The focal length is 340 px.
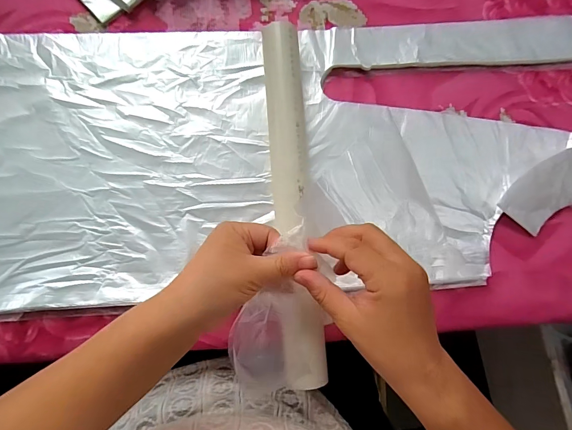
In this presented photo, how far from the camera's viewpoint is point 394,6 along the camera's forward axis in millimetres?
413

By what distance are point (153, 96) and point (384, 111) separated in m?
0.254

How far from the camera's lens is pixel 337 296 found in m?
0.245

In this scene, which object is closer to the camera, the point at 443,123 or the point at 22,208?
the point at 22,208

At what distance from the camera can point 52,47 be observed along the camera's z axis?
14.47 inches

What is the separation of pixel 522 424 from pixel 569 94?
79.1 cm

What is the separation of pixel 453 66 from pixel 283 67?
8.14 inches

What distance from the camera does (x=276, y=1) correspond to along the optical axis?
15.82 inches

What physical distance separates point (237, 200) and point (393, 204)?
6.30 inches

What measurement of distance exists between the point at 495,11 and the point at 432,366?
16.69 inches

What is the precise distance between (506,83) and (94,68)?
0.469 m

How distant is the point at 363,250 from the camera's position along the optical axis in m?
0.235

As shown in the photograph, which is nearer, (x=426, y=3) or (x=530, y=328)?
(x=426, y=3)

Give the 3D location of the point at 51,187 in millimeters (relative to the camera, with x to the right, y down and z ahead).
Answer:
(-240, -28, 349)

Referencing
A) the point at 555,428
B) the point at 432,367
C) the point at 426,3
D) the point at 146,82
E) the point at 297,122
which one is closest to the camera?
the point at 432,367

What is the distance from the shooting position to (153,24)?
0.387m

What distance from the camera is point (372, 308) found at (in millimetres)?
228

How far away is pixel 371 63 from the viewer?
0.391 metres

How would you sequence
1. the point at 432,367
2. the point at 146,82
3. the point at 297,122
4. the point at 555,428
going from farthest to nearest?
the point at 555,428
the point at 146,82
the point at 297,122
the point at 432,367

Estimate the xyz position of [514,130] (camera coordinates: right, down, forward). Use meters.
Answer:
(0.257, -0.095, 0.384)

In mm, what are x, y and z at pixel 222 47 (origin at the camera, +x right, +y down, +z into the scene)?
(-71, -187, 382)

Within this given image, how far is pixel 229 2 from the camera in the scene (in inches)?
15.58

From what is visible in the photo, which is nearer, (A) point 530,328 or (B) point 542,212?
(B) point 542,212
